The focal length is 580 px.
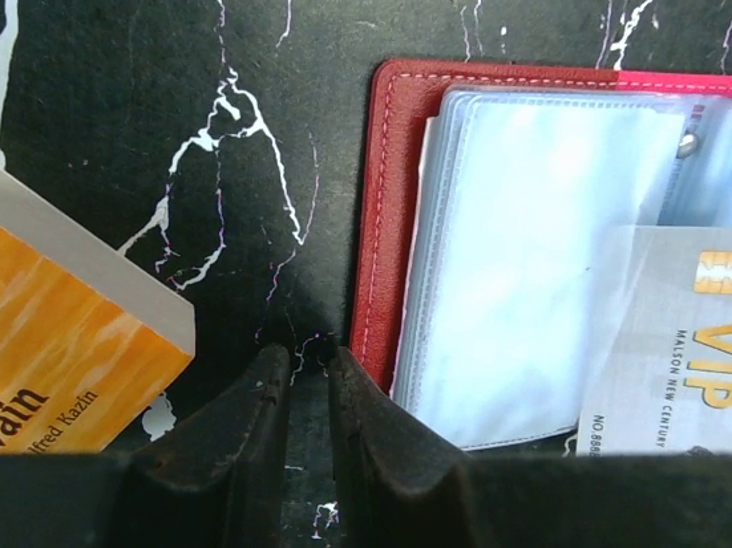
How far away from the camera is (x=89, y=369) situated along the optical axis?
111 millimetres

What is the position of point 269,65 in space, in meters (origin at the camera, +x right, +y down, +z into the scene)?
(-0.020, -0.043, 0.117)

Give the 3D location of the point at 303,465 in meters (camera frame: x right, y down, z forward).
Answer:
(-0.019, 0.056, 0.167)

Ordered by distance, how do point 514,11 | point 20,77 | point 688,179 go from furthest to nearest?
1. point 688,179
2. point 514,11
3. point 20,77

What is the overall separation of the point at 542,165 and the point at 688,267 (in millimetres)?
47

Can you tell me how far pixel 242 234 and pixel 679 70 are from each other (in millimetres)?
111

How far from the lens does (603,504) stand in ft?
0.107

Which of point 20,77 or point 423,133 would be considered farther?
point 423,133

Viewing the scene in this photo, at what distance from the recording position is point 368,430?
0.088 metres

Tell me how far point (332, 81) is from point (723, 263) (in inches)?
3.94

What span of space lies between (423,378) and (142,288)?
2.79 inches

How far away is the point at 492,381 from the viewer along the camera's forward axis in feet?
0.500

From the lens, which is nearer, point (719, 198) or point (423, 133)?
point (423, 133)

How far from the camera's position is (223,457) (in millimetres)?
75

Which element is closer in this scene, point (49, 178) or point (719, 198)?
point (49, 178)

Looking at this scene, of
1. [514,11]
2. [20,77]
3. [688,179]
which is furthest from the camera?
[688,179]

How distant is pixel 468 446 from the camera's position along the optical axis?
0.161 metres

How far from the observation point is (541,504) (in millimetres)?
32

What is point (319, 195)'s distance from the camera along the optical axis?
5.21 inches

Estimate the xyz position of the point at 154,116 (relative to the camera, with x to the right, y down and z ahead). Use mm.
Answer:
(-43, -32, 115)

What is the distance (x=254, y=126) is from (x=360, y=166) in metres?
0.026

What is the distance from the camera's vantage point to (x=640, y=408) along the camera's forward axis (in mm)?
162

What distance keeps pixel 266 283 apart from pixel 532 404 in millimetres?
80
